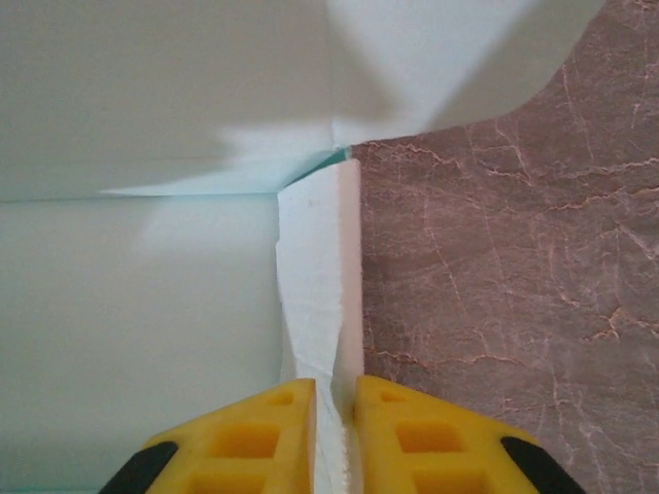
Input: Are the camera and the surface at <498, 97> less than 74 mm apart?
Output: No
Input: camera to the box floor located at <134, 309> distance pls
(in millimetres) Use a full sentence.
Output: The box floor located at <134, 309> lies at roughly 134 mm from the camera.
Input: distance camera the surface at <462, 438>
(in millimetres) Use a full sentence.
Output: The range from the camera to the surface at <462, 438> is 67 mm.
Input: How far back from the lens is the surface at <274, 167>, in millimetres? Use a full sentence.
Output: Measured from the camera, the surface at <274, 167> is 133 mm away.
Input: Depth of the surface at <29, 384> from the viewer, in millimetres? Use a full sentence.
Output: The depth at the surface at <29, 384> is 135 mm.
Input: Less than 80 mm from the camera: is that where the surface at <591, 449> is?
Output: No
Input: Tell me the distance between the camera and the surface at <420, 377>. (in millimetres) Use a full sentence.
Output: In this image, the depth of the surface at <420, 377> is roughly 134 mm.
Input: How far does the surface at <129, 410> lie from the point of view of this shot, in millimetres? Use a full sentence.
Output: The surface at <129, 410> sits 133 mm from the camera.
